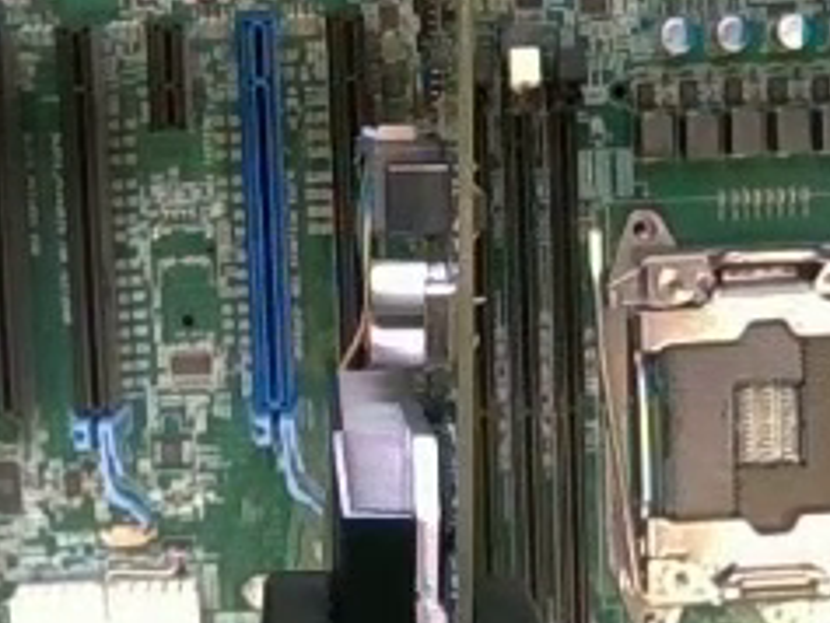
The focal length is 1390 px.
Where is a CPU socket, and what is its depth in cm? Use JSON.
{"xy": [775, 390], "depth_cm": 32.1}
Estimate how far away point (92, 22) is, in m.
0.32
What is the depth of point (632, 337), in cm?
31.9
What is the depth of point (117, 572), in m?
0.33
